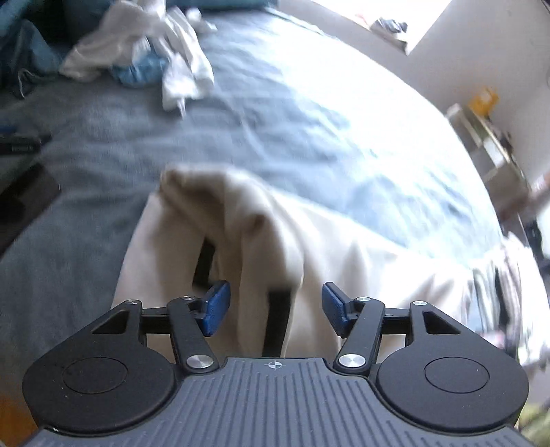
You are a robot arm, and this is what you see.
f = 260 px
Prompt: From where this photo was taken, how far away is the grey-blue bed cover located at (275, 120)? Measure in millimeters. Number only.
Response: 473

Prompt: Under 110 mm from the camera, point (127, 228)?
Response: No

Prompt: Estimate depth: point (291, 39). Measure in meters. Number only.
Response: 0.811

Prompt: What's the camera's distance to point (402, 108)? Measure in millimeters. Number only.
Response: 868

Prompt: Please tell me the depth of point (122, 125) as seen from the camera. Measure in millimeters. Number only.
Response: 332

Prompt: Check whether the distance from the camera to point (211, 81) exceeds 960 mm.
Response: No

